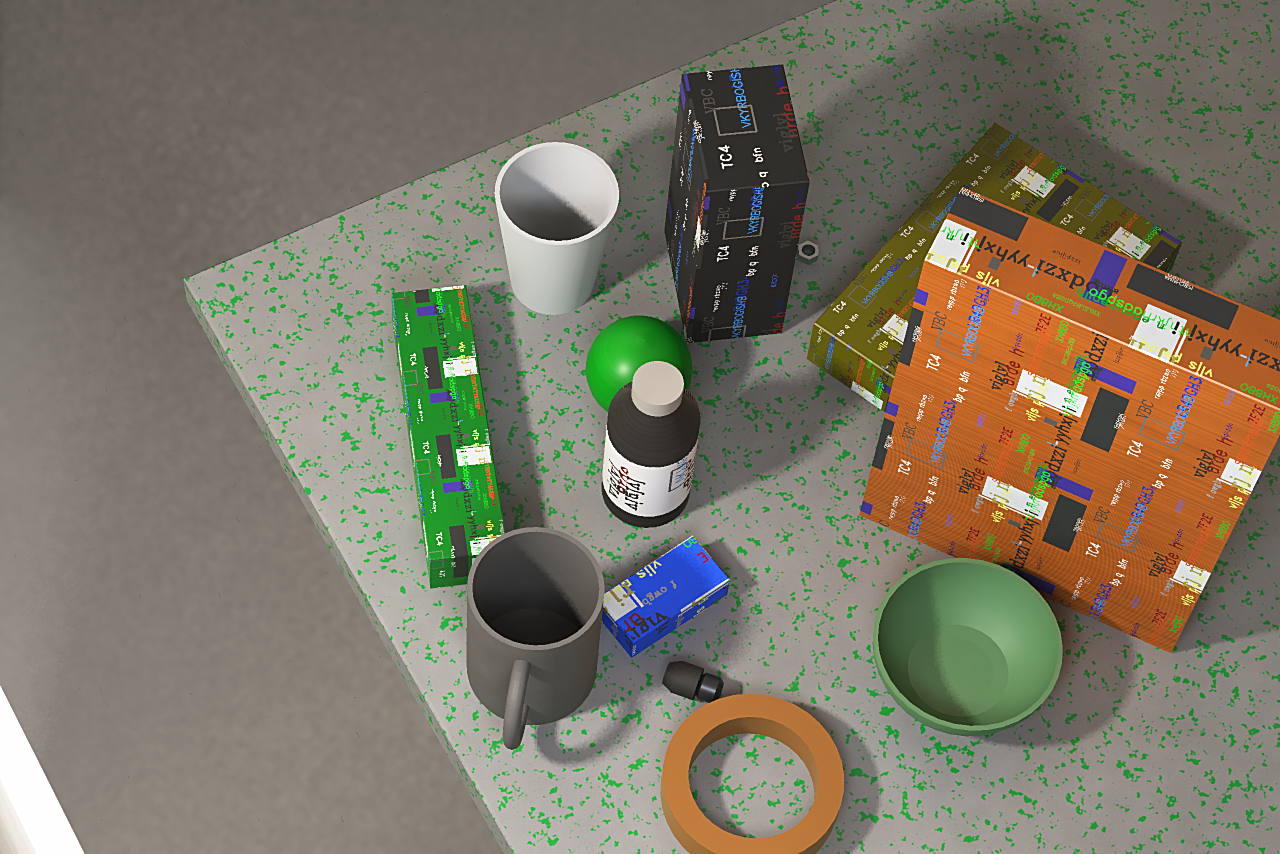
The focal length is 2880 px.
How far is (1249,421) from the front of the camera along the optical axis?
1524mm

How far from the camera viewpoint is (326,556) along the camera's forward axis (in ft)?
9.101

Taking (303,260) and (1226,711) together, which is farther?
(303,260)

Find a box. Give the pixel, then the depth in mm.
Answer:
(663, 596), 1730 mm

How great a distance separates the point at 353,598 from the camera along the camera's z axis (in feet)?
9.033

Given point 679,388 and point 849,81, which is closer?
point 679,388

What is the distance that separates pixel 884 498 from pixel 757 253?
0.169 m

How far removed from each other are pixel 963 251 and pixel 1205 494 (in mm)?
200

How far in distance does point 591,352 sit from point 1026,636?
0.318 metres

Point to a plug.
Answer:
(692, 682)

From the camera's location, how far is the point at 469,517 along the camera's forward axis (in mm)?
1731

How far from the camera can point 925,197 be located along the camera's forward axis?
75.31 inches

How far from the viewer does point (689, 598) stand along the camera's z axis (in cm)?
173.0

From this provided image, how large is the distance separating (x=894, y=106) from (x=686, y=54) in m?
1.170

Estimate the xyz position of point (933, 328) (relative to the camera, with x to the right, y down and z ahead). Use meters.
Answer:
(0.162, -0.054, 1.587)

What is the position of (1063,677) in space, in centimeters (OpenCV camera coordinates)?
(25.6, 15.1, 174.3)

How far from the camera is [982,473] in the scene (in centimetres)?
168.5

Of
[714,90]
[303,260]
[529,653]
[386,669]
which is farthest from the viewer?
[386,669]

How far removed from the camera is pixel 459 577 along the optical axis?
174.2 centimetres
